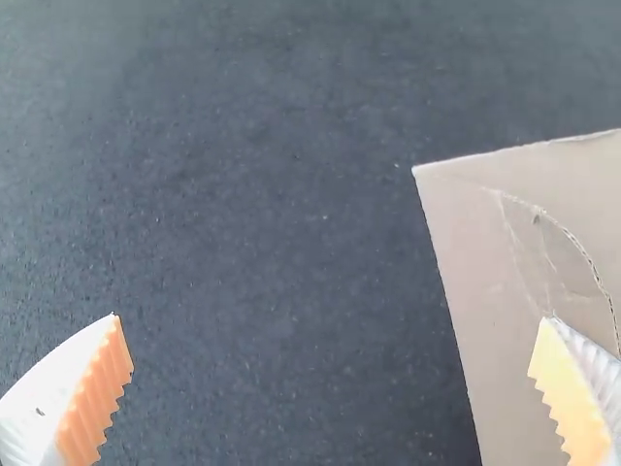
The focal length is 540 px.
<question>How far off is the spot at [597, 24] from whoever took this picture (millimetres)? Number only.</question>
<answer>460</answer>
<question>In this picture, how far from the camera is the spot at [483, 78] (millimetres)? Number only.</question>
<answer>393</answer>
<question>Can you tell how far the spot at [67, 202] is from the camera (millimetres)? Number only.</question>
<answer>314</answer>
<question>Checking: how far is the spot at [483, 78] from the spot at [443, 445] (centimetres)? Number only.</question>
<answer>28</answer>
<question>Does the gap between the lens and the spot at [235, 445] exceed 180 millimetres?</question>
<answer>Yes.</answer>
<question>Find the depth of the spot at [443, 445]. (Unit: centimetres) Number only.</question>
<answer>26</answer>
